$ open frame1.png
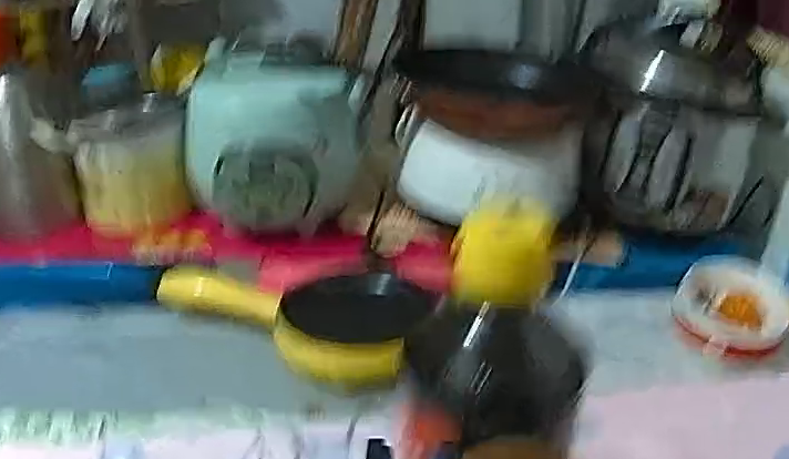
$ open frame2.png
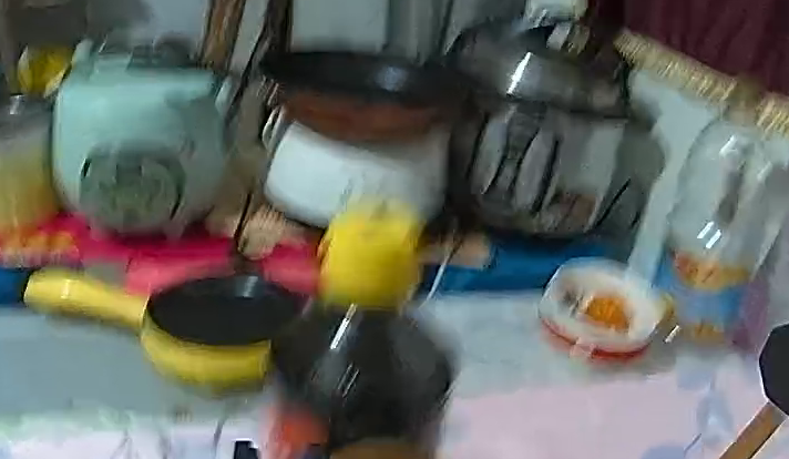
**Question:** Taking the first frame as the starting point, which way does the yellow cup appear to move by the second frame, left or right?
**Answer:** Left

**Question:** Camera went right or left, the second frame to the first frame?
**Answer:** Left

